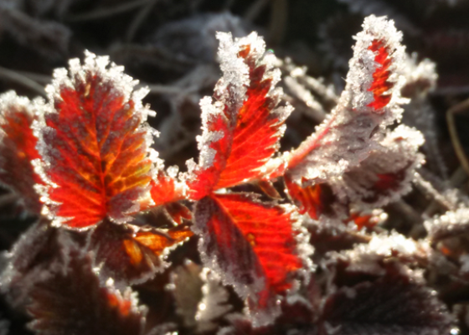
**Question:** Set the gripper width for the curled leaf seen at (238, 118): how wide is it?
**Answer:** 1.1 cm.

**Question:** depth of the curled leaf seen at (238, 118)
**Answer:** 9.8 cm.

